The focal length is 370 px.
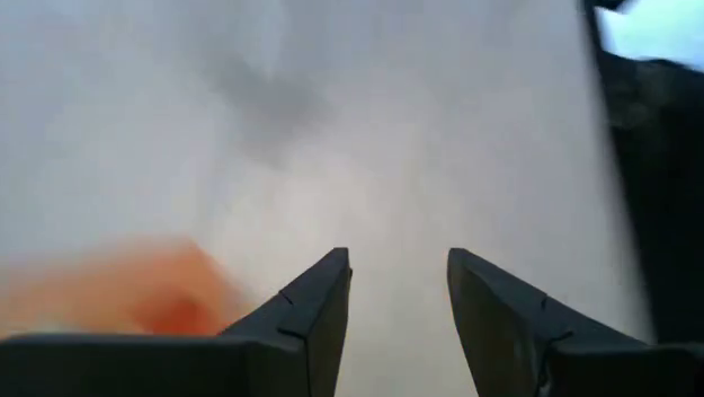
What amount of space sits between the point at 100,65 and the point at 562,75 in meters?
0.466

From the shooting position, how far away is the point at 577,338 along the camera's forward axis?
0.185 feet

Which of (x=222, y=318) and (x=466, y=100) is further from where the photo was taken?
(x=466, y=100)

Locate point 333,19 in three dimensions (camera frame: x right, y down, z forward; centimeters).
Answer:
(-1.9, -19.1, 39.2)

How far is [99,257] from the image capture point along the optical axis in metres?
0.281

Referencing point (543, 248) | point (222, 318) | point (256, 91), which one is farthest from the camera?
point (256, 91)

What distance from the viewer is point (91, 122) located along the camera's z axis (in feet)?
1.056

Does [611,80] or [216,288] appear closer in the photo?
[216,288]

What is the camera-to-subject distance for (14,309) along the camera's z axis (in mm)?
260

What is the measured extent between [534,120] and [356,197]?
200 mm

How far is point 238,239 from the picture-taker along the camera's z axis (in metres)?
0.295

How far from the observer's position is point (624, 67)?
0.399m

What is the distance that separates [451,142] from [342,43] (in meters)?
0.153

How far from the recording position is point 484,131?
353 millimetres

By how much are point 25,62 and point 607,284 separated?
55.9cm

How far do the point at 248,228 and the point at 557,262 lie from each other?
263mm

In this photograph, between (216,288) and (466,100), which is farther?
(466,100)

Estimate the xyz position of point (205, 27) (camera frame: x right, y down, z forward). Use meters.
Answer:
(-0.150, -0.174, 0.373)

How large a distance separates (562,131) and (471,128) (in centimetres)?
9.5

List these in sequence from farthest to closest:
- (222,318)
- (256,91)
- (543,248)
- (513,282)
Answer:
(256,91)
(543,248)
(222,318)
(513,282)

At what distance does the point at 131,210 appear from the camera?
29.6cm

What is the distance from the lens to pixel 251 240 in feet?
0.970

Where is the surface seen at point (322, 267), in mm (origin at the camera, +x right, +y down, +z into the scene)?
(-7, 17, 90)
